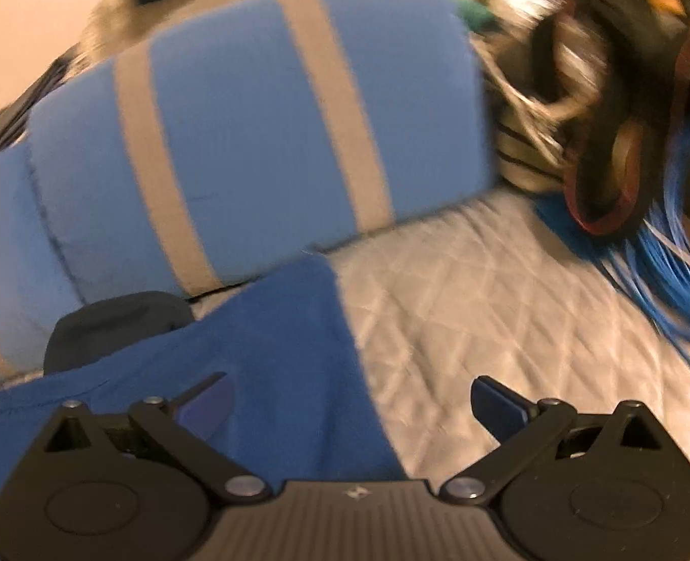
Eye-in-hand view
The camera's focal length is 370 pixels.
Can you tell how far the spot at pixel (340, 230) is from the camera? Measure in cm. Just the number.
43
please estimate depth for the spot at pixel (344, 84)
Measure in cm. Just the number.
36
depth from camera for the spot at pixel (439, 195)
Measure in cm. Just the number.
43
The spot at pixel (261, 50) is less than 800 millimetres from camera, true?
yes
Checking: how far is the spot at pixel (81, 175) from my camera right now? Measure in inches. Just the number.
13
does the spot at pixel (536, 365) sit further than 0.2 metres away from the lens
yes
